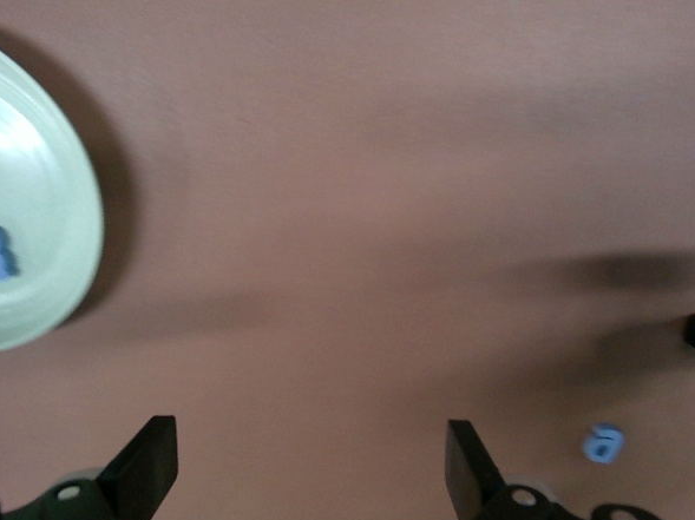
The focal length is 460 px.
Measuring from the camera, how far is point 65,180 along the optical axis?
0.28m

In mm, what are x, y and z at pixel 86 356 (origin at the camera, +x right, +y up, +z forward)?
(-188, -70, 324)

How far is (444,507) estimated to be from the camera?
15.44 inches

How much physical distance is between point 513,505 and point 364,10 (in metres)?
0.26

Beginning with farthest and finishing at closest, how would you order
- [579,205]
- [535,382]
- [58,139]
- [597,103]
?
1. [535,382]
2. [579,205]
3. [597,103]
4. [58,139]

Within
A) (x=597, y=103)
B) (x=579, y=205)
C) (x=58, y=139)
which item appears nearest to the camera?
(x=58, y=139)

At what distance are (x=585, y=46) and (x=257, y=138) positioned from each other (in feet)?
0.69

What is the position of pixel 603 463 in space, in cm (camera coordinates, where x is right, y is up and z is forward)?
(22.0, -17.5, 38.9)

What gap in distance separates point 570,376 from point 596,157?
169mm

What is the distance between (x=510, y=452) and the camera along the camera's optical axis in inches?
14.86

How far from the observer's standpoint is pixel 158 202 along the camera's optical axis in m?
0.29

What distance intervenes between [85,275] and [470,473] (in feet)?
0.83

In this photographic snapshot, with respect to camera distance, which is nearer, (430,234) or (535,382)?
(430,234)

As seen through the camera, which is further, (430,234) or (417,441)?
(417,441)

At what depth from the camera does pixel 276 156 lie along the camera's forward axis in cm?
29.0

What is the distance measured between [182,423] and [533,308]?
280mm

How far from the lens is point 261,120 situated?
0.28 m

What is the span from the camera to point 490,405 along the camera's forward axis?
1.184 feet

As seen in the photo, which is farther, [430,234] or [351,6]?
[430,234]

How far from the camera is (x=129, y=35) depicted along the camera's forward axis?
0.26 metres

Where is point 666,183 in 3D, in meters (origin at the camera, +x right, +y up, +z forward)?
(0.217, 0.052, 0.313)

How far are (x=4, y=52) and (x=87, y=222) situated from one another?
0.10m

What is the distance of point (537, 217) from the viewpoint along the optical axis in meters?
0.32
